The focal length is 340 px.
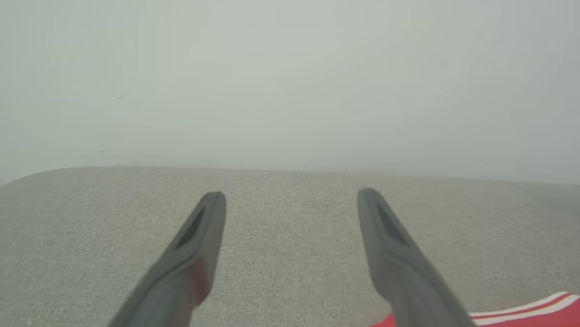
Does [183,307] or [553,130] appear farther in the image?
[553,130]

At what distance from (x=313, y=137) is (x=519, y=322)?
45.1 centimetres

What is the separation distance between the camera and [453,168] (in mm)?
649

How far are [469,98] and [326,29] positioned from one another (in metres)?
0.283

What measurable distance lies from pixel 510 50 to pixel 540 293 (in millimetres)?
440

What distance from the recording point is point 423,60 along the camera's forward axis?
1.829 ft

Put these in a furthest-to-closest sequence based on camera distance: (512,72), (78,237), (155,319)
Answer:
1. (512,72)
2. (78,237)
3. (155,319)

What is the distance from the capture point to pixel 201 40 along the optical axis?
0.558m

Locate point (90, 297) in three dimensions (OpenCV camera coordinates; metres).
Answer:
(-0.159, 0.107, 0.265)

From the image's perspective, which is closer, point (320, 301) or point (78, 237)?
point (320, 301)

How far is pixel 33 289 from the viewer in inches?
10.75

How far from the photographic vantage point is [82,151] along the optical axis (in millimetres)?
665

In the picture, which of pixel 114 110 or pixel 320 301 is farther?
pixel 114 110

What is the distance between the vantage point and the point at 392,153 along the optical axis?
2.098 feet

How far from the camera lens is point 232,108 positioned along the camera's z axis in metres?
0.609

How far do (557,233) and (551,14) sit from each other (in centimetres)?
38.7

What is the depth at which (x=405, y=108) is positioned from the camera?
0.597 meters

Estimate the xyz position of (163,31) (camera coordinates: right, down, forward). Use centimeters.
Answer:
(-20.5, -21.4, 55.5)

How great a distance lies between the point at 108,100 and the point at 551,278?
690 millimetres

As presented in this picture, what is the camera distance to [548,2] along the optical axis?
0.509 metres

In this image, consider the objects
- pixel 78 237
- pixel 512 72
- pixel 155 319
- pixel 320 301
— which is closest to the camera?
pixel 155 319

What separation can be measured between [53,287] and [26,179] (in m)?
0.263

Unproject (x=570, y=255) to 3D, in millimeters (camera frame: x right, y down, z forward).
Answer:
(283, 93, 312)
